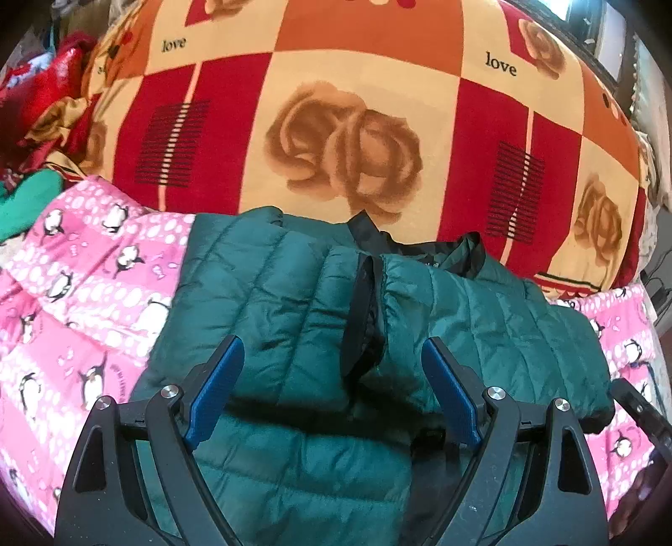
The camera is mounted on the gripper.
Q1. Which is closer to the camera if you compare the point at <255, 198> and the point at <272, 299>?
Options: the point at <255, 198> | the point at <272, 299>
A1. the point at <272, 299>

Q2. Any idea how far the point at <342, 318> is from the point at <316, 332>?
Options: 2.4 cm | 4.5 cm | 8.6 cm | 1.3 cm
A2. 2.4 cm

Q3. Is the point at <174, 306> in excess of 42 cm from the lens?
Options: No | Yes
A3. No

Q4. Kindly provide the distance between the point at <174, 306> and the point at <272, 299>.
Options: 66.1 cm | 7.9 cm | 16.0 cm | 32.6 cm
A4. 7.9 cm

